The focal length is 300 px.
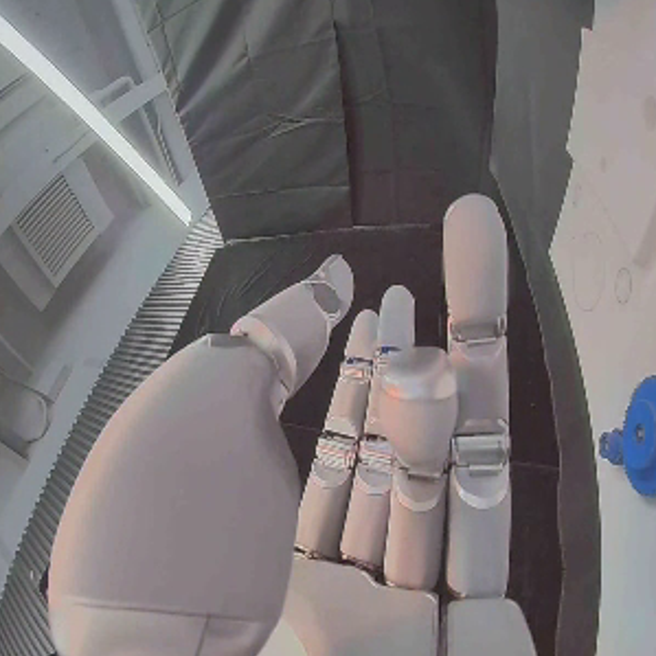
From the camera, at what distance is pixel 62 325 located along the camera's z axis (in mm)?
1408

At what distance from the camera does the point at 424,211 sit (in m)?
1.274

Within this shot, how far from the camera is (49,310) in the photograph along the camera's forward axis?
1381mm

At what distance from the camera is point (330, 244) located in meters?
1.358

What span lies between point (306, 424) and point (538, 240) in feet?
2.170

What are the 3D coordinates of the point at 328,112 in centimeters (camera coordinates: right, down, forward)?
(1.8, -69.3, 111.7)

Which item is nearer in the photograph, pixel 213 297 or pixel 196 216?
pixel 213 297

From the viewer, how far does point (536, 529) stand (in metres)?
0.574

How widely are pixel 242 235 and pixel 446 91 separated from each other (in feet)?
3.721

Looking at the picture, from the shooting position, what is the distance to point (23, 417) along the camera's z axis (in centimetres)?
107.5

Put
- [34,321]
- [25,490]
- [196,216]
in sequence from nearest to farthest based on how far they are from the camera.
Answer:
[25,490]
[34,321]
[196,216]

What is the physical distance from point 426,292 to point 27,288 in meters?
2.193

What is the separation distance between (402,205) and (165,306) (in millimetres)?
1223

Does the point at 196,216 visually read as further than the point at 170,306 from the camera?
Yes

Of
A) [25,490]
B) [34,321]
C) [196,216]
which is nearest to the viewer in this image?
[25,490]

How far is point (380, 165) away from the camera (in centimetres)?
121.1

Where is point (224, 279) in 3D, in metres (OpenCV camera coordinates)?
(-0.494, -0.198, 1.397)

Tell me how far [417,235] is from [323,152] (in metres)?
0.486

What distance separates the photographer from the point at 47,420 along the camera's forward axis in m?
1.157

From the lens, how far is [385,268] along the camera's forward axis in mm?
1180

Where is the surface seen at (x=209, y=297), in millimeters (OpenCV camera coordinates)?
(-556, -128, 1350)

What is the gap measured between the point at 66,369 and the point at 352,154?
1.806m
